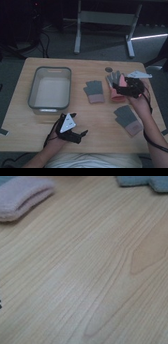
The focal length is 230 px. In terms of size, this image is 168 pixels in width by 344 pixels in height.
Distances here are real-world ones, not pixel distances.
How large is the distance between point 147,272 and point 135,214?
7.8 centimetres

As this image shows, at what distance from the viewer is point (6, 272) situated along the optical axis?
0.587 feet

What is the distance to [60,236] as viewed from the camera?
20.8cm

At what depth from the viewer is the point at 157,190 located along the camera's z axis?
0.824 feet

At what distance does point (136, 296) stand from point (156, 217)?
10.0 cm

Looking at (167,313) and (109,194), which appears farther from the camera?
(109,194)

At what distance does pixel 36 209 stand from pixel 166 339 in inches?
7.02

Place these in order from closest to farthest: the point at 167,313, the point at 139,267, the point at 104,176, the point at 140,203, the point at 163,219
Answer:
1. the point at 167,313
2. the point at 139,267
3. the point at 163,219
4. the point at 140,203
5. the point at 104,176

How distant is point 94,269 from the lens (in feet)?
0.58

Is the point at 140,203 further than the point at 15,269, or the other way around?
the point at 140,203

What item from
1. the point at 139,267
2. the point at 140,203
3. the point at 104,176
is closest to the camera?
the point at 139,267

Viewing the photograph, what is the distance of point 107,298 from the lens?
15.5 cm

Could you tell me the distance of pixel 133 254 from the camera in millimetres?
185

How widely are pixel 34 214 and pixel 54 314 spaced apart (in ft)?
0.41

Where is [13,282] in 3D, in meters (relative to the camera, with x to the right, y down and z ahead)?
(-0.052, 0.016, 0.171)

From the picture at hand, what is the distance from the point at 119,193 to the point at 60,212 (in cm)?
7.3

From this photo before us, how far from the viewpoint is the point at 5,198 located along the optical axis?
23.0 centimetres

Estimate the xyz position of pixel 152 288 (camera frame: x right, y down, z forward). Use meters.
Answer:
(0.047, 0.020, 0.159)

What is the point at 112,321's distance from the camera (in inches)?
5.60

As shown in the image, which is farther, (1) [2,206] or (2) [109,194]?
(2) [109,194]

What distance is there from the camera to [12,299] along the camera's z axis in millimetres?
160

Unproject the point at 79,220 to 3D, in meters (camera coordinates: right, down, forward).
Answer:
(-0.004, -0.039, 0.226)
